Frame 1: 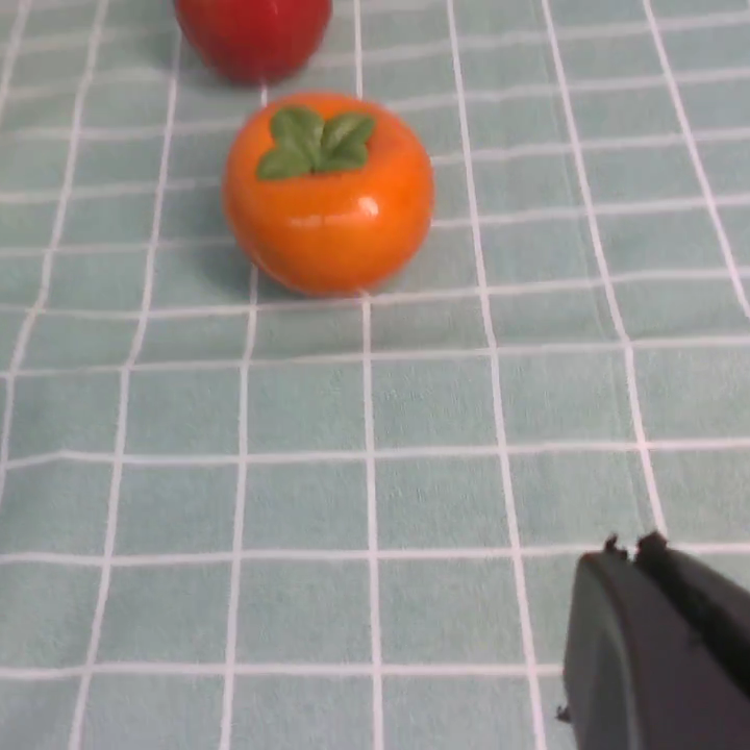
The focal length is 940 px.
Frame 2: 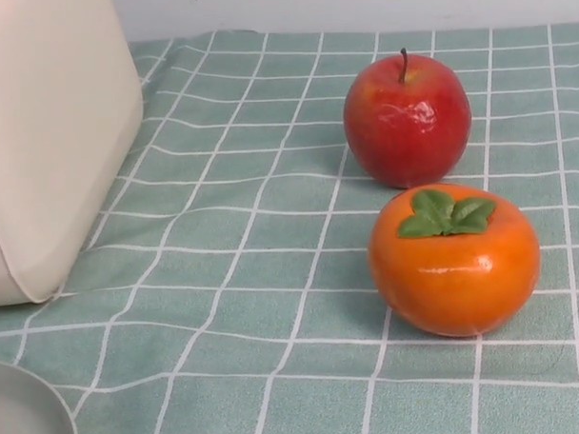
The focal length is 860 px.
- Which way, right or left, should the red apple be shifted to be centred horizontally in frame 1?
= right
